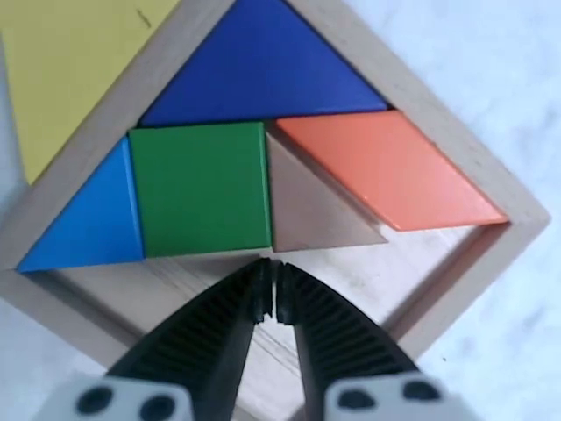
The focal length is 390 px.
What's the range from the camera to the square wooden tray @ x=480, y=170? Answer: 4.6 in
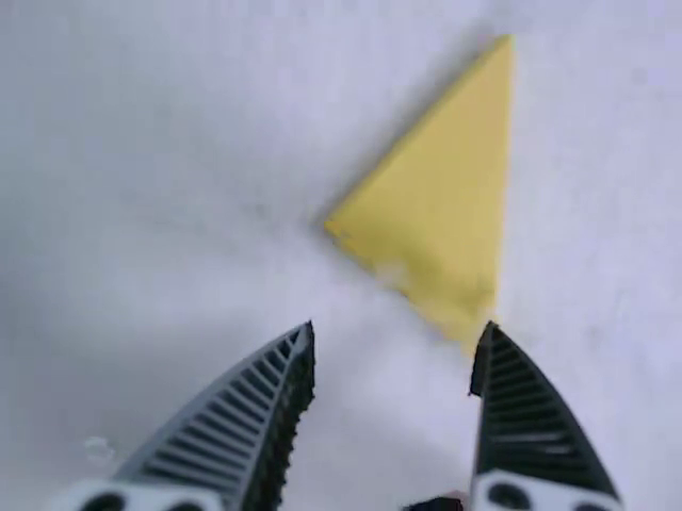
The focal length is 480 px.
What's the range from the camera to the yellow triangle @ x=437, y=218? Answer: 5.6 in
